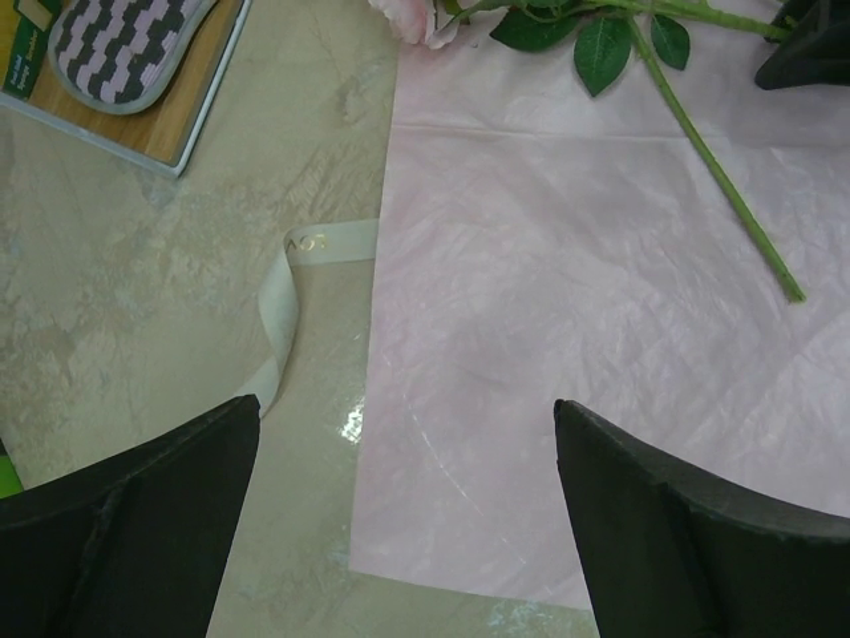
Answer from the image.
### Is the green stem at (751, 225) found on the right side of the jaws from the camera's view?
yes

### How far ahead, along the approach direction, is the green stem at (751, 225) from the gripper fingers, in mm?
151 mm

